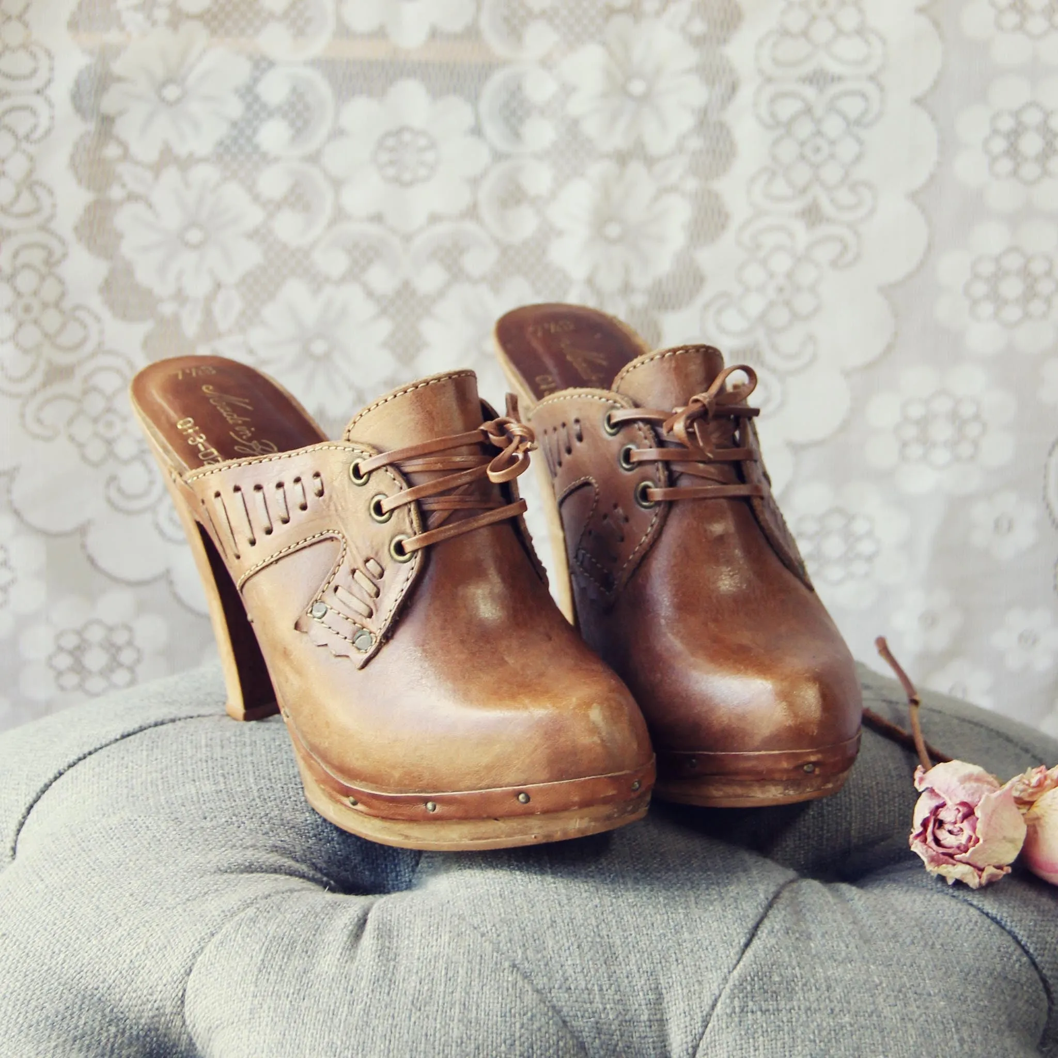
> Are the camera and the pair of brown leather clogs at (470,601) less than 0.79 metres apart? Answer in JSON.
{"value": true}
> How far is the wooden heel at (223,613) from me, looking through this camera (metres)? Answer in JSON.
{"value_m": 0.56}
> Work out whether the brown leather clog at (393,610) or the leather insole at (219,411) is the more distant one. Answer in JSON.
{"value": "leather insole"}
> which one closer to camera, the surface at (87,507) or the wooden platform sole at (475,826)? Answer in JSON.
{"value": "wooden platform sole at (475,826)"}
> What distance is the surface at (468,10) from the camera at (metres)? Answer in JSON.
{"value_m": 0.75}
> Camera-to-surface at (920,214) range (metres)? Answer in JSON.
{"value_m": 0.78}
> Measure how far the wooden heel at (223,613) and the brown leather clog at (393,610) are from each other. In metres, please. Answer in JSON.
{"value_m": 0.11}
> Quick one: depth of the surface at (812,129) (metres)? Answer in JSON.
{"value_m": 0.77}
